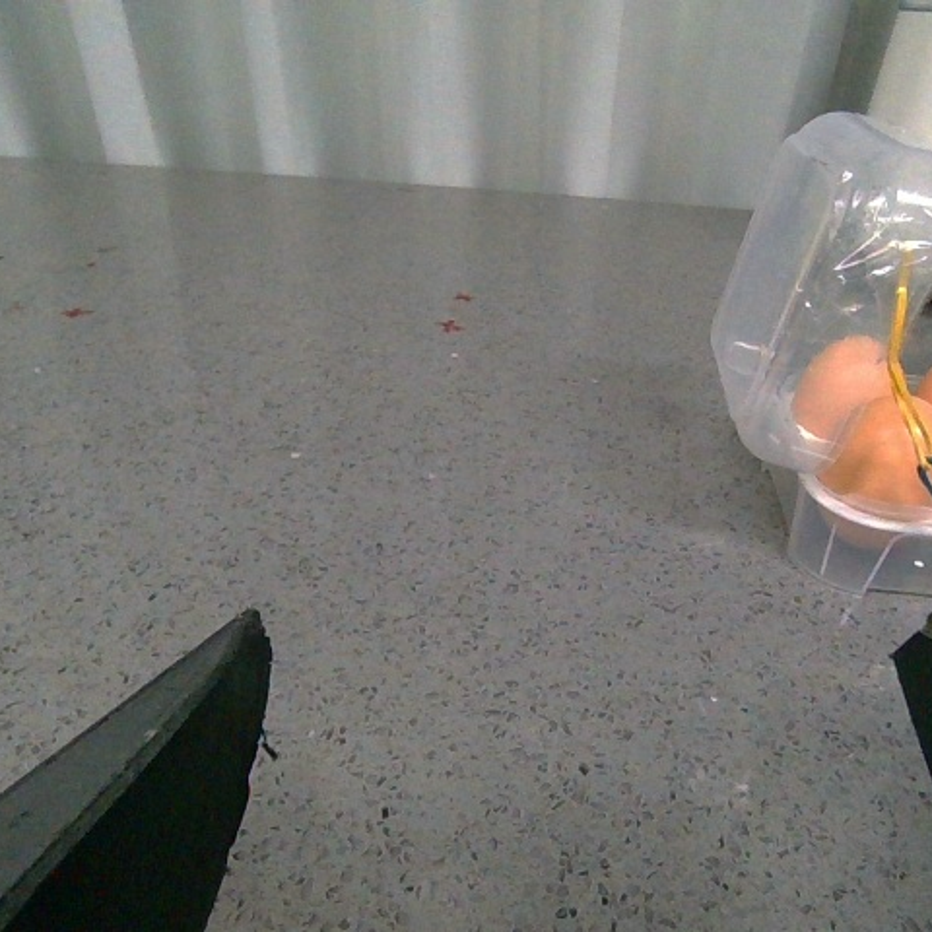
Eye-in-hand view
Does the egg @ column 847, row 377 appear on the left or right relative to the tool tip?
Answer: right
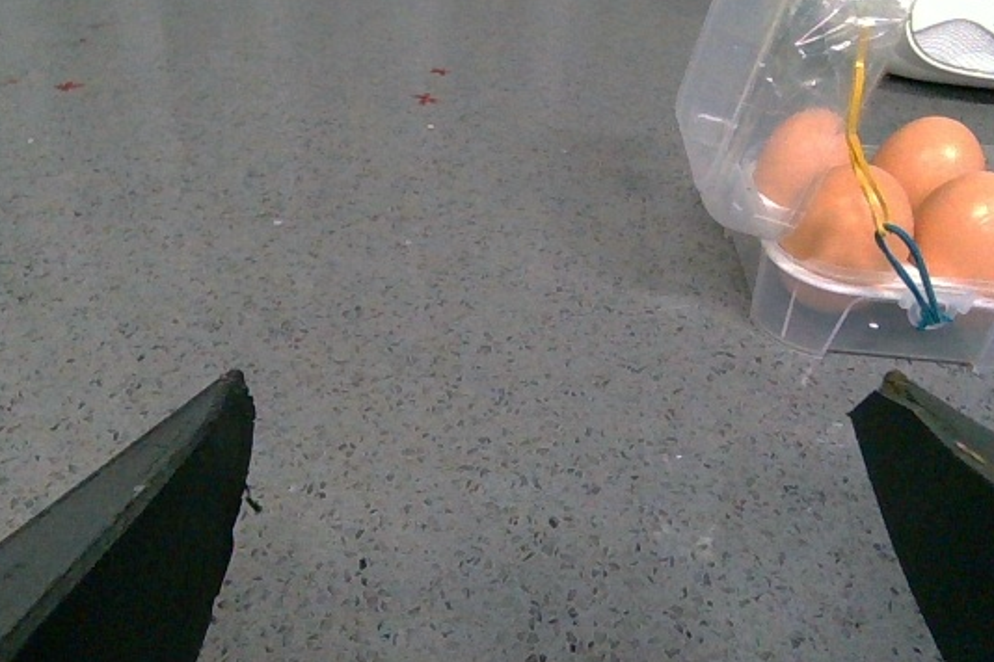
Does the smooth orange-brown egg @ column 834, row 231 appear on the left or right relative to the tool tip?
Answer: right
